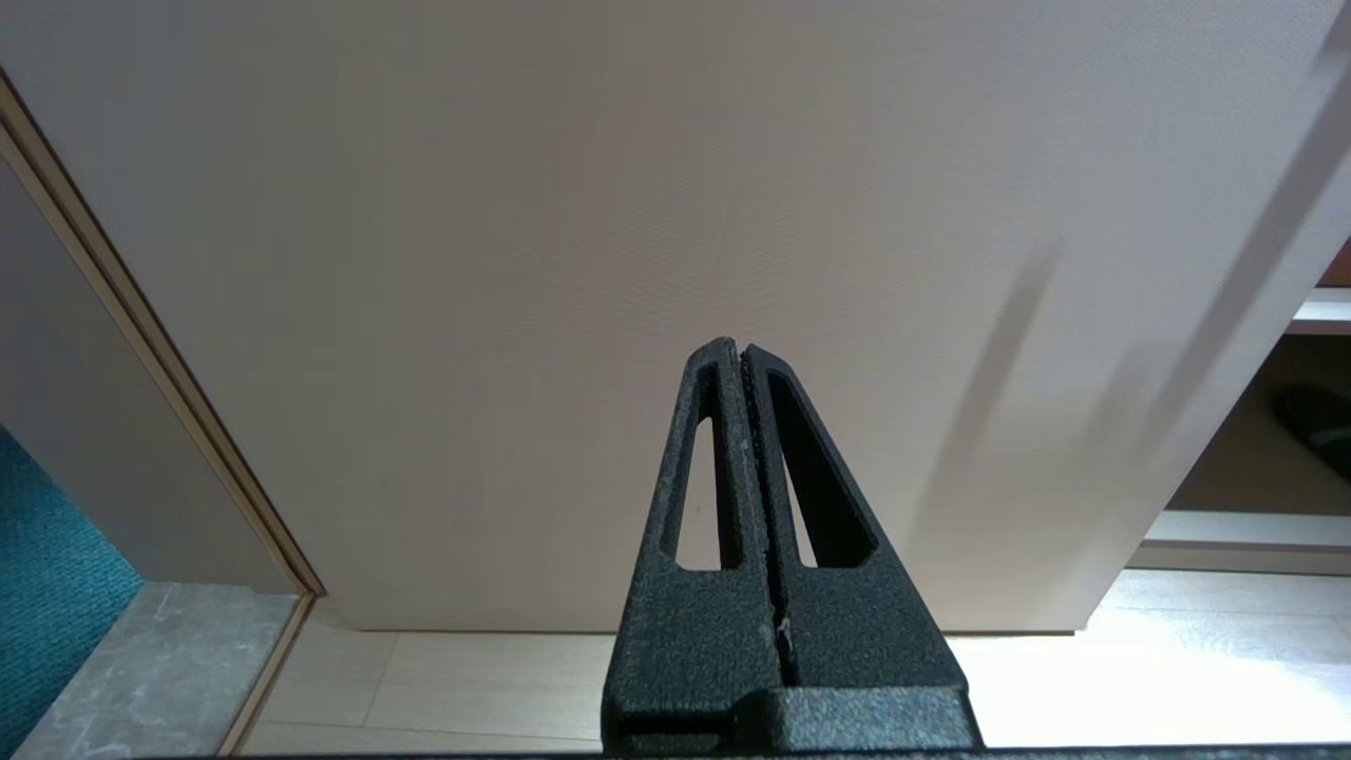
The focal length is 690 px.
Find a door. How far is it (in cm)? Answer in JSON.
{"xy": [592, 212], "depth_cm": 50.5}
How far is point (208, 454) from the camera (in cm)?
72.2
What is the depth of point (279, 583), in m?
0.896
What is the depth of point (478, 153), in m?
0.479
